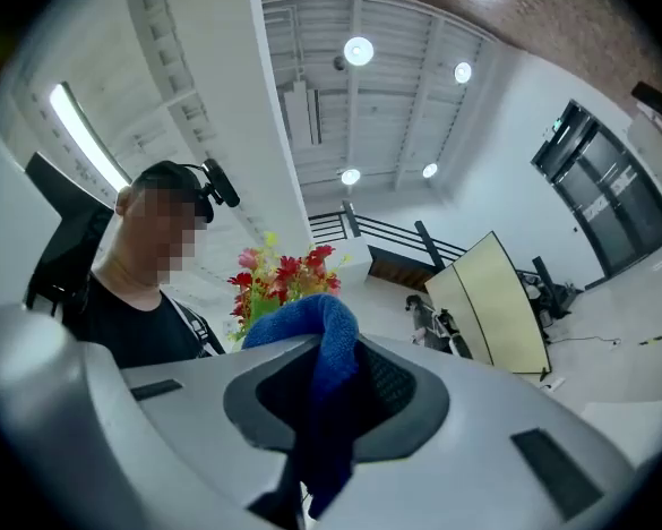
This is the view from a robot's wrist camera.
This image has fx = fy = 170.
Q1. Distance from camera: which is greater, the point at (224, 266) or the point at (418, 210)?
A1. point at (418, 210)

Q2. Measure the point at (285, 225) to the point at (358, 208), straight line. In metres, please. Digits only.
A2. 3.97

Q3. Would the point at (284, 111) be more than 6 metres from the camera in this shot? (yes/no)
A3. No.

